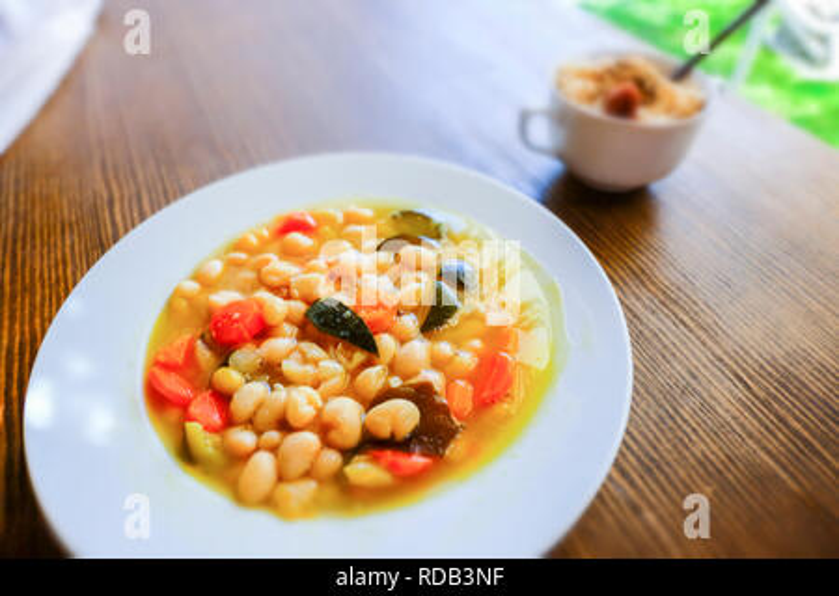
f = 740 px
1. The red tomato piece at pixel (x=401, y=462) from the white ceramic cup at pixel (x=614, y=138), distance in millimetres?
It's about 224 millimeters.
2. Give me the depth of the red tomato piece at pixel (x=401, y=462). Answer in millimetres.
About 306 millimeters from the camera.
3. Depth reading at the surface at (x=483, y=317) in millimetres?
The surface at (x=483, y=317) sits about 370 millimeters away.
4. Find the depth of the green zucchini piece at pixel (x=342, y=323). Answer in millimetres.
About 352 millimeters.
5. What depth does the camera see the white ceramic cup at pixel (x=614, y=138) at in millimetres?
Around 414 millimeters.
6. What distance is the surface at (x=275, y=321) from the camera at in millimetres?
It's roughly 361 millimeters from the lens.
7. Is the distance from the camera to the surface at (x=733, y=114) greater than the distance to the surface at (x=634, y=103)? Answer yes or no.
Yes.
